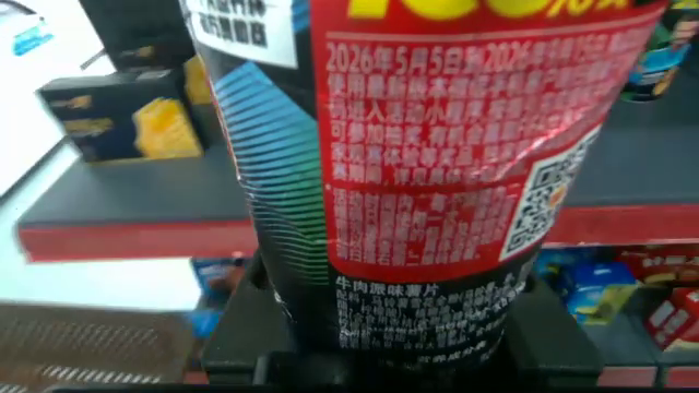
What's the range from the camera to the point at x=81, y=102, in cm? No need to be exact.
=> roughly 37 cm
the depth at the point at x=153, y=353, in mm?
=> roughly 315 mm
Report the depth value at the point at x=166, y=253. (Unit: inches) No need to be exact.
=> roughly 14 in
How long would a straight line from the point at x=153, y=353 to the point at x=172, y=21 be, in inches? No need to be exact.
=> roughly 16 in
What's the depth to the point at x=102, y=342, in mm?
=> roughly 318 mm
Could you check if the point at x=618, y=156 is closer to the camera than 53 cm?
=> yes
